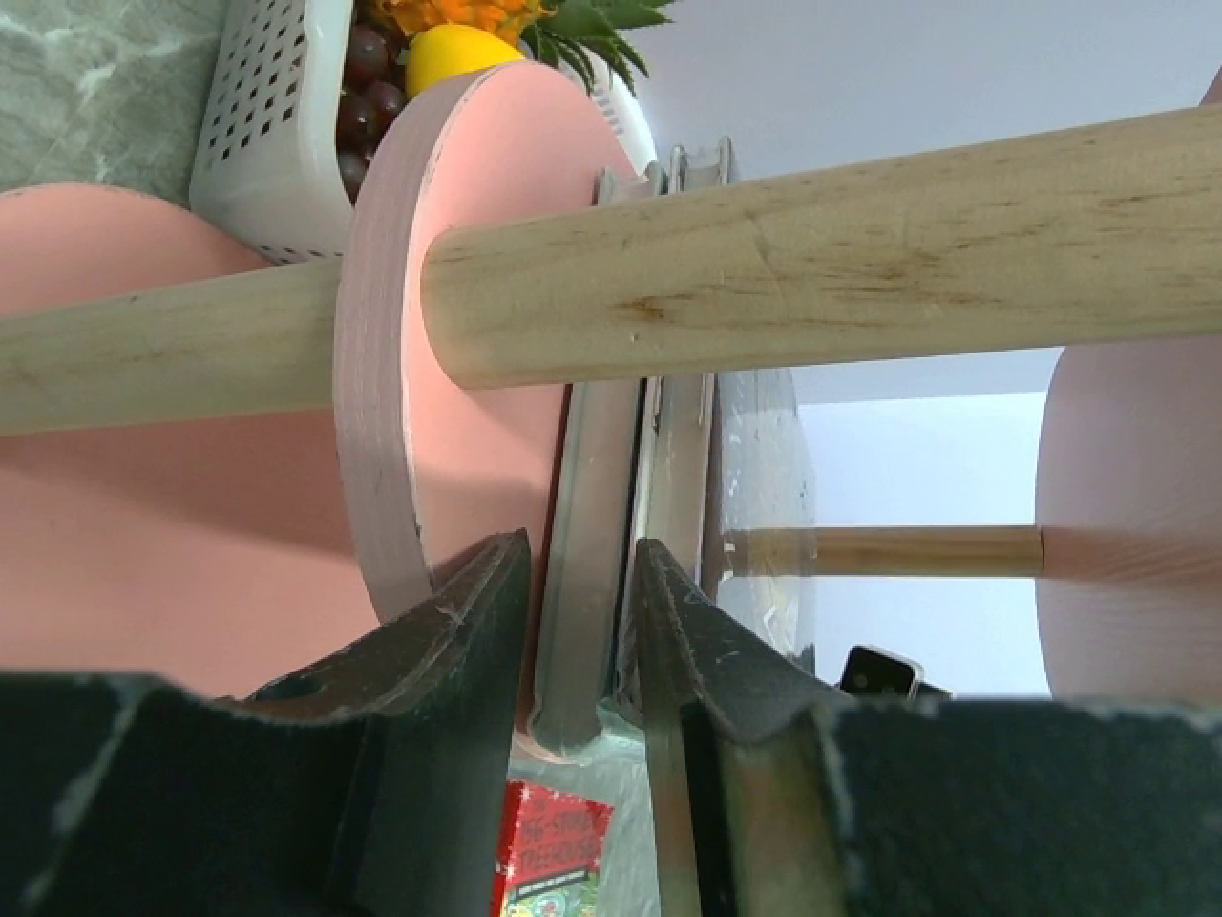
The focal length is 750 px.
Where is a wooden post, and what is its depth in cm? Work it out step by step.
Pixel: (944, 549)
Opposite edges: (883, 528), (883, 575)
Size in pixels = 575 − 528 = 47 px
Actual size ≈ 2.8 cm
Depth = focal length × actual size / size in pixels = 750 × 2.8 / 47 = 44.7 cm
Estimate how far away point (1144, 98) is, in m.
0.471
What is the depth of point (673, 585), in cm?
11.3
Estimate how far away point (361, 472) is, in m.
0.129
